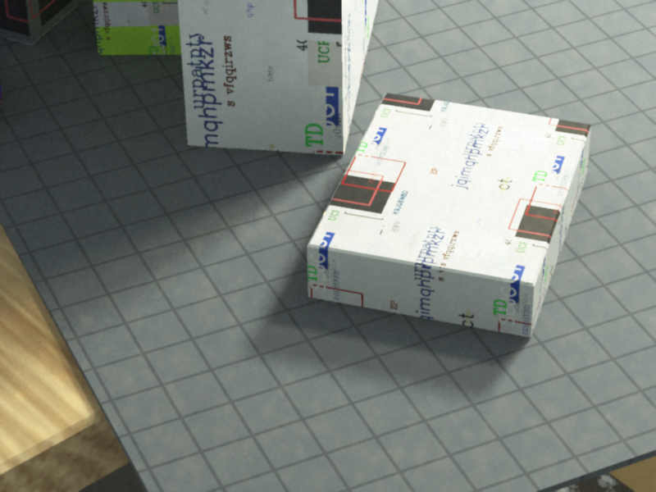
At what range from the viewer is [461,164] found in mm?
651

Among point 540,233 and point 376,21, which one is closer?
point 540,233

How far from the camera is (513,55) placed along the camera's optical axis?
74.7 centimetres

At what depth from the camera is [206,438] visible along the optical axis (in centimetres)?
57.8

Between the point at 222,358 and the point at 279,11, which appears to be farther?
the point at 279,11

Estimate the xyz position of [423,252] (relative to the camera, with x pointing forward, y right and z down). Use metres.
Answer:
(0.613, 0.030, 0.002)

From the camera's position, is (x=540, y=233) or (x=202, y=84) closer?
(x=540, y=233)

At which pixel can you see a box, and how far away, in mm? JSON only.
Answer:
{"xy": [451, 214], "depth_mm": 628}

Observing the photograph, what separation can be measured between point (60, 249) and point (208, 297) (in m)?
0.058

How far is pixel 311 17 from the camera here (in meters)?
0.660

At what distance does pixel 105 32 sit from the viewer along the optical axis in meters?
0.743

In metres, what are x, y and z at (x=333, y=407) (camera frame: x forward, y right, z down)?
(0.588, 0.002, 0.049)

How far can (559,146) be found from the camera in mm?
658

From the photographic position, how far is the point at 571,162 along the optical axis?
65.1 cm

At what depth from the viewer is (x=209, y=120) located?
69.2cm

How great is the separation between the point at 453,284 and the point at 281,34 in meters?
0.117

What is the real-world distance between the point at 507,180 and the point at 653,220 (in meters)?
0.056

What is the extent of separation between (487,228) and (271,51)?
106 mm
